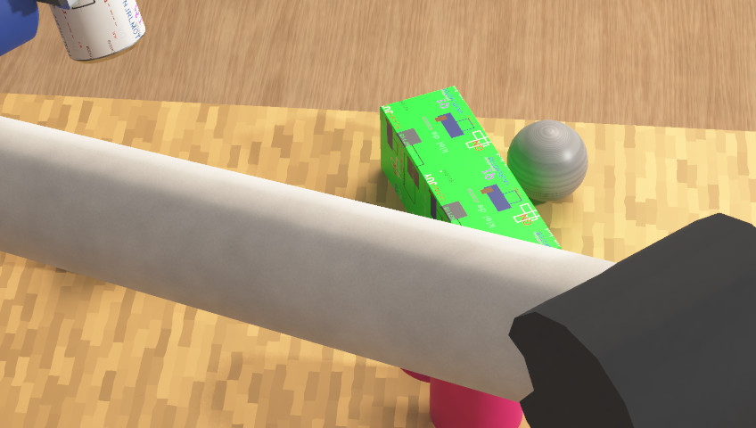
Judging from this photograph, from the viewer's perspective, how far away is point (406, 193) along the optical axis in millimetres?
1553

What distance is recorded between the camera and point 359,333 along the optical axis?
0.84 metres

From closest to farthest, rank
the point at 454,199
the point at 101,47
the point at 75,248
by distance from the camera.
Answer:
the point at 75,248 < the point at 101,47 < the point at 454,199

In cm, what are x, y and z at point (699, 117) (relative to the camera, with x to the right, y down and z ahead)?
(45.3, -13.6, 268.4)

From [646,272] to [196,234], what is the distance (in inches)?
8.86

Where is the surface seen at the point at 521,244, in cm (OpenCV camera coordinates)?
(6.2, 1.3, 82.0)

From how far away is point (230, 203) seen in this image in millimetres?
882

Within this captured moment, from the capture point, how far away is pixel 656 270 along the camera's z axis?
2.512 feet

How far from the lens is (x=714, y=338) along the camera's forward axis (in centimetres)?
74.8

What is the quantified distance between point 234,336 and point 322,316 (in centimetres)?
63.3

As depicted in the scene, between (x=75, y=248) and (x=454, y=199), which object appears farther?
(x=454, y=199)

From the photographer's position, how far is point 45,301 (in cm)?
150.0

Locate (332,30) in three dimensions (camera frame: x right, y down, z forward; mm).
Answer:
(-68, -272, 2827)

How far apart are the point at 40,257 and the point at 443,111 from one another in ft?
2.10

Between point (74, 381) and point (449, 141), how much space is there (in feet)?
1.15

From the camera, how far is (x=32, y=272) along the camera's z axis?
4.996 ft

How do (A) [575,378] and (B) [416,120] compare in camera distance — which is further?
(B) [416,120]

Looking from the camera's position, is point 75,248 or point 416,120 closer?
point 75,248

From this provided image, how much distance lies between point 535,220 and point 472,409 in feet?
0.57

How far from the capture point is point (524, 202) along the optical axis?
58.02 inches

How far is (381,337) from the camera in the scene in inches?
32.75

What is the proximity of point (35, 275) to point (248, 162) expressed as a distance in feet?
0.68

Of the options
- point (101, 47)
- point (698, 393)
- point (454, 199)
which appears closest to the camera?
point (698, 393)
